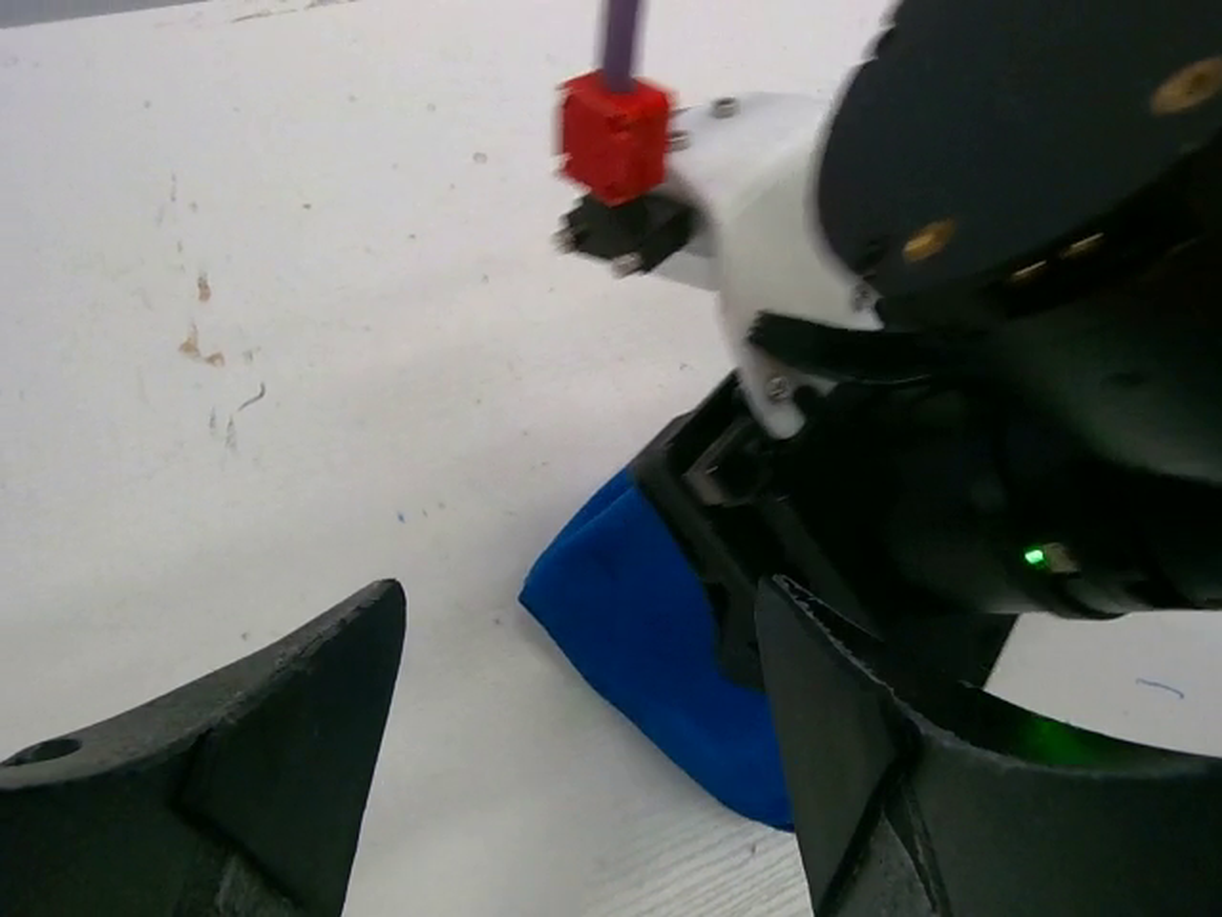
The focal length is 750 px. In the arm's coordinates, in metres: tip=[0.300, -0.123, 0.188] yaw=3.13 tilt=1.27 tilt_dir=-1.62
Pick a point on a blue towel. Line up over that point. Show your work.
Blue towel: at (613, 591)
Where the gripper would land: (545, 697)
Gap right in the image ≈ 0.027 m
Gap up in the image ≈ 0.044 m
Image right, in the arm's axes = (cos(yaw), sin(yaw)) = (cos(3.13), sin(3.13)) = (-1.000, 0.012)
Image up, in the arm's axes = (-sin(yaw), cos(yaw)) = (-0.012, -1.000)
Move = gap right · image right + gap up · image up = 0.027 · (-1.000, 0.012) + 0.044 · (-0.012, -1.000) = (-0.028, -0.044) m
Goal = tip + move = (0.300, -0.123) + (-0.028, -0.044) = (0.272, -0.167) m
Distance to move = √((-0.028)² + (-0.044)²) = 0.052 m
Lined up before the move (within 0.02 m)? 0.052 ≥ 0.02, so no
